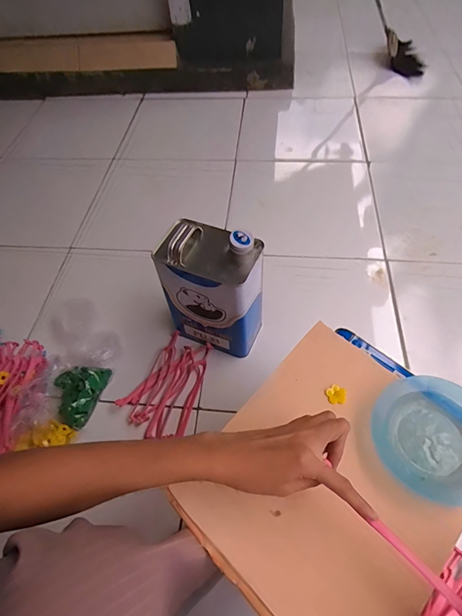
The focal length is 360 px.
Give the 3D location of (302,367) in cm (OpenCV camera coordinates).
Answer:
(8.8, 7.4, 44.6)

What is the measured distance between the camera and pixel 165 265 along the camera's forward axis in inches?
22.38

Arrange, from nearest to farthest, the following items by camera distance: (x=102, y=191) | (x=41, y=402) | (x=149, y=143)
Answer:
(x=41, y=402), (x=102, y=191), (x=149, y=143)

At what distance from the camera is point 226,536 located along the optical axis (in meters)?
0.35

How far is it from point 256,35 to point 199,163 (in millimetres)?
523

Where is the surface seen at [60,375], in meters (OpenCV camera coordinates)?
(-0.318, 0.126, 0.675)

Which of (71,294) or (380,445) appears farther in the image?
(71,294)

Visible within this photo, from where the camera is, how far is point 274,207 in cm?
112.9

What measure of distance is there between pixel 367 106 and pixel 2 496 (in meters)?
1.67

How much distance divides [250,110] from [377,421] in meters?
1.20

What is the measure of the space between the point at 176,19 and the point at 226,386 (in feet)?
3.88

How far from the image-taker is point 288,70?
1.30 metres

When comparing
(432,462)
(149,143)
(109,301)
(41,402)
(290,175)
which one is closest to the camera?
(432,462)

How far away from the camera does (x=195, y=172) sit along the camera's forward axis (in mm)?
1054

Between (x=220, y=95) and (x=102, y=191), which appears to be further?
(x=220, y=95)

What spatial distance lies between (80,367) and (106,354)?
0.168 feet

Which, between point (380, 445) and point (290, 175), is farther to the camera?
point (290, 175)

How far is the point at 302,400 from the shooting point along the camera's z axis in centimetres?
42.4

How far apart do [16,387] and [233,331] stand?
0.39 m

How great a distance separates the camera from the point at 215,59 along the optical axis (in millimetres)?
1275

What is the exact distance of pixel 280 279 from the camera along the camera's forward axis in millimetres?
925

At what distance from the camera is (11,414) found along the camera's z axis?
2.016 feet

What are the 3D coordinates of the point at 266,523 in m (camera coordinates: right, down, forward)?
(0.035, 0.214, 0.358)
